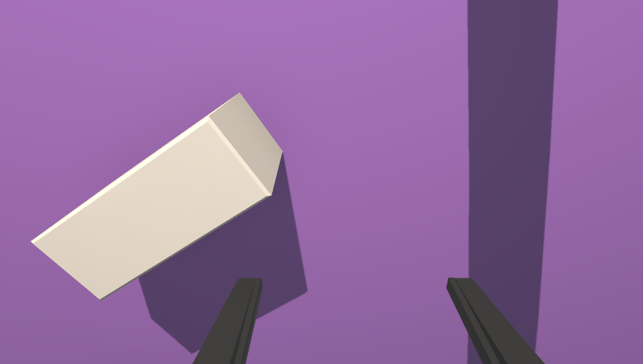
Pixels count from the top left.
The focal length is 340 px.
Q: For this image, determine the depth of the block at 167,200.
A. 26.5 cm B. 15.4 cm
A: B
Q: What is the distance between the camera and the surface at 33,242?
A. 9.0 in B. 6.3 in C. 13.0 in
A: B
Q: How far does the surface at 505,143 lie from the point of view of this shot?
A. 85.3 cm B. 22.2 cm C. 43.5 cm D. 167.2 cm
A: B
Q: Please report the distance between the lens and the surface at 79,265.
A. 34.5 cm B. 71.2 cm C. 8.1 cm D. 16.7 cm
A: D
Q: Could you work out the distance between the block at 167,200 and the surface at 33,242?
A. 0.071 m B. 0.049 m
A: A
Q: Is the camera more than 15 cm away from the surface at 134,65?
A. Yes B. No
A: A
